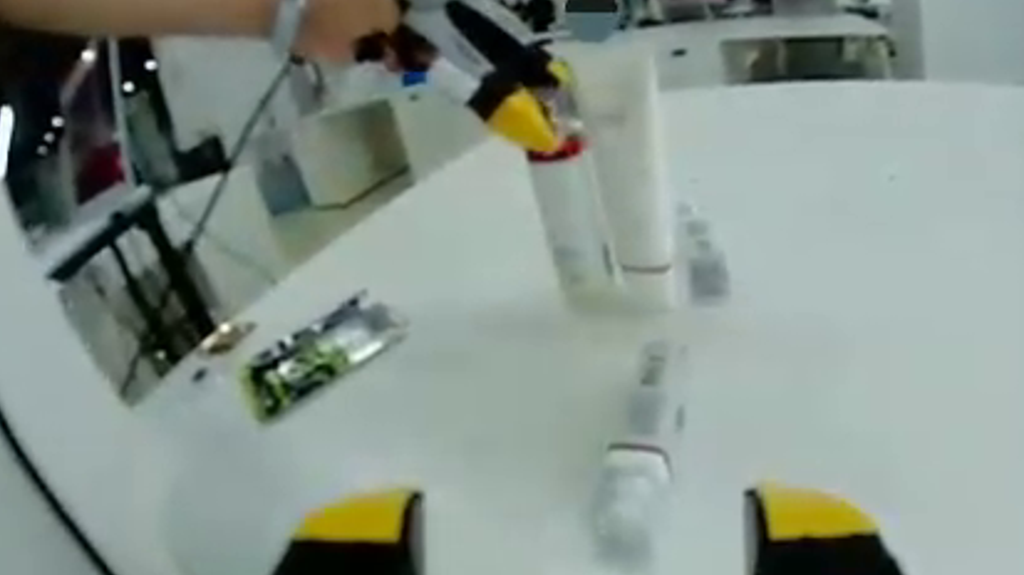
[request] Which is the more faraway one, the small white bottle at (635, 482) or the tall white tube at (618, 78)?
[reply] The tall white tube is deeper.
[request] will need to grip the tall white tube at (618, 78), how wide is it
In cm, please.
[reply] About 4.7 cm across.
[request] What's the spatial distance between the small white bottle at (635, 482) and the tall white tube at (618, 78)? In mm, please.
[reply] Around 230 mm, point to point.
